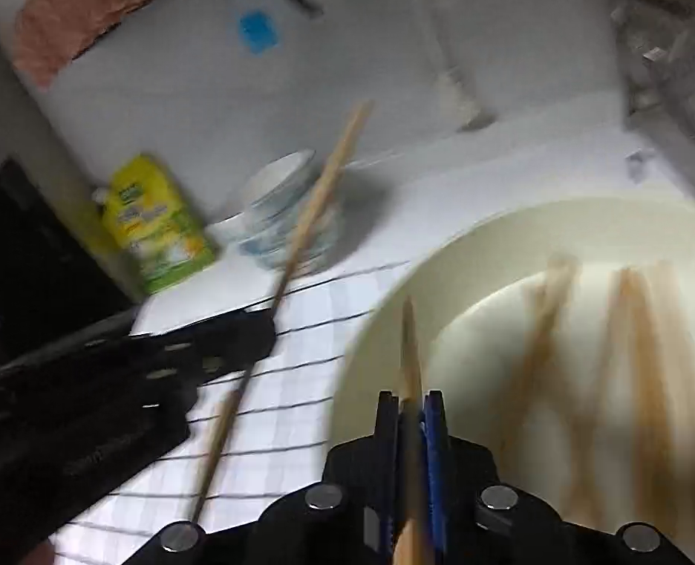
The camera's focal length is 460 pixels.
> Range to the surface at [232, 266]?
~57.5 cm
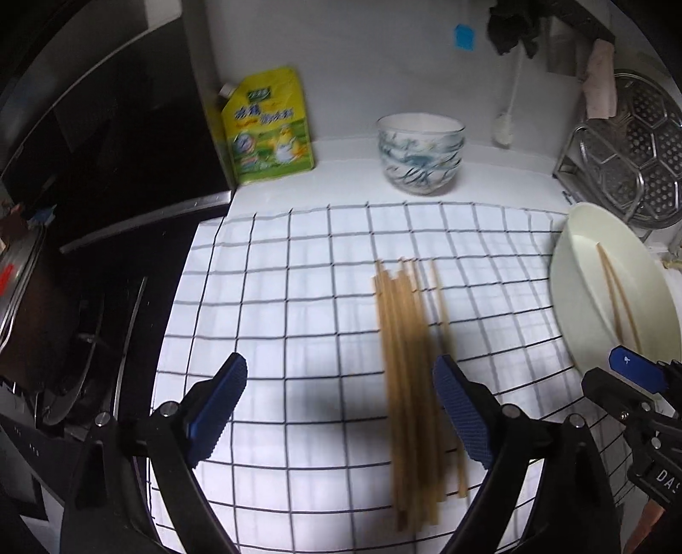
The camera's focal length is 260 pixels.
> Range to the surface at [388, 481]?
~16.0 cm
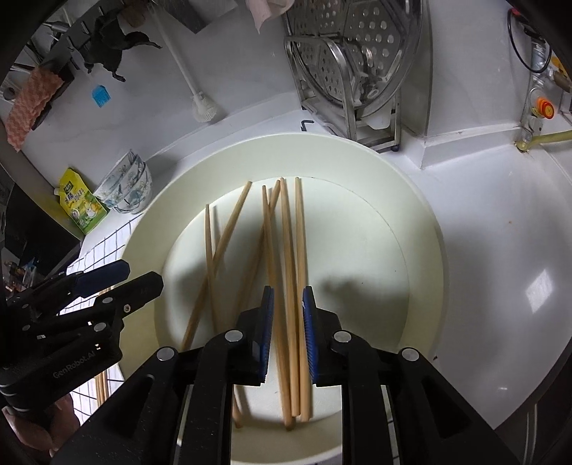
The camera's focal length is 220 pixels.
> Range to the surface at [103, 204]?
~42.0 cm
